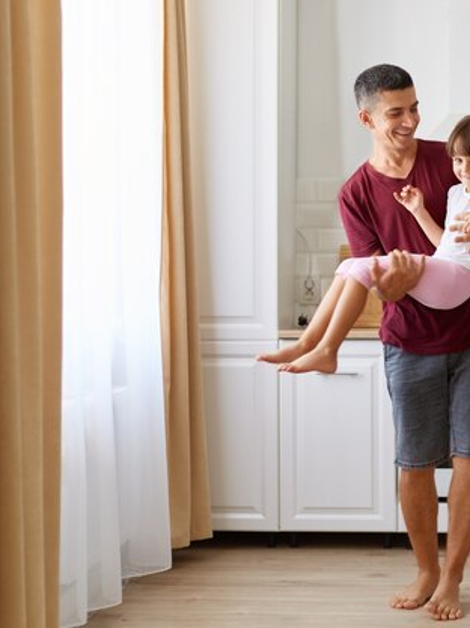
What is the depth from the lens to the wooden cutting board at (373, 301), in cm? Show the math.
Edges: (346, 244), (366, 329)
Physical span across the view ≈ 35.7 cm
Span in pixels = sqrt((366 - 346)^2 + (329 - 244)^2) = 87 px
Focal length ≈ 1070 px
Distance = focal length * physical span / span in pixels = 1070 * 35.7 / 87 = 439.1 cm
